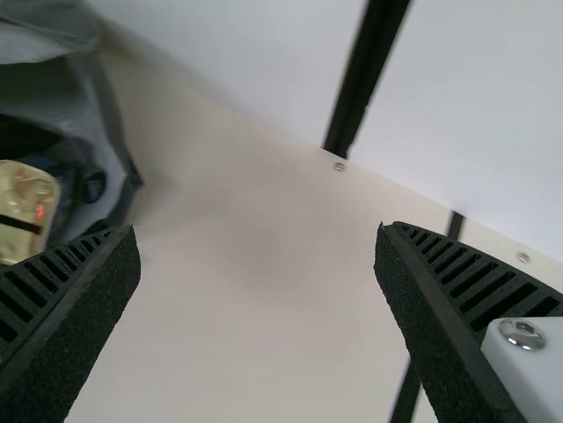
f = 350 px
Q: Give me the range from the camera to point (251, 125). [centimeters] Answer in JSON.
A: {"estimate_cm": 49.8}
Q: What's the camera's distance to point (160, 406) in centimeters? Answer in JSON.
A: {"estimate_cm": 29.7}
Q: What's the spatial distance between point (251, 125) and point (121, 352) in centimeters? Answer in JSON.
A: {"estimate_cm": 32.9}
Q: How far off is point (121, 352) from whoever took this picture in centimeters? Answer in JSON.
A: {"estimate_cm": 31.6}
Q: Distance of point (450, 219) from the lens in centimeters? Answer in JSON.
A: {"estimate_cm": 44.9}
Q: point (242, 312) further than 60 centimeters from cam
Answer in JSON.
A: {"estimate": false}
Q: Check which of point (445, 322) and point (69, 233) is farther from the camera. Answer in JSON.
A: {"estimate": "point (69, 233)"}
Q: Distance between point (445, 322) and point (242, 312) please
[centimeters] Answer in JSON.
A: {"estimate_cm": 30.1}
